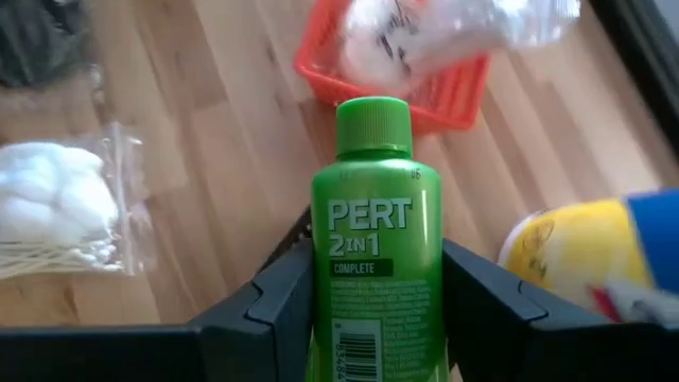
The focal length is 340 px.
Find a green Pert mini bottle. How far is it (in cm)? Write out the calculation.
Location: (376, 205)
Endpoints: (313, 239), (441, 239)
Size in the image = 441 - 313 = 128 px
Physical size ≈ 3.3 cm
Distance = focal length * physical size / size in the image = 340 * 3.3 / 128 = 8.8 cm
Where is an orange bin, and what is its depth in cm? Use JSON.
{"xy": [447, 102], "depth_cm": 23.5}
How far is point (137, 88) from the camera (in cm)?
23.8
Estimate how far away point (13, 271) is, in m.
0.195
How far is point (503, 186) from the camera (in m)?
0.254
